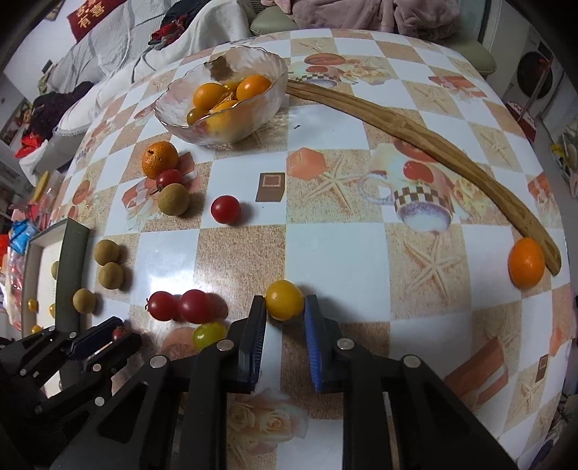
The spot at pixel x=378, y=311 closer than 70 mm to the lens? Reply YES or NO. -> NO.
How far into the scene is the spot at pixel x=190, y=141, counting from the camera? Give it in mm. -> 163 mm.
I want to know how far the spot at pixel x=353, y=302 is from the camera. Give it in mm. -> 125 mm.
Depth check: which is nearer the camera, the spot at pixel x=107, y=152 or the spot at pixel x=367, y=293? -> The spot at pixel x=367, y=293.
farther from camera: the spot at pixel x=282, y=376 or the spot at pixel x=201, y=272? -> The spot at pixel x=201, y=272.
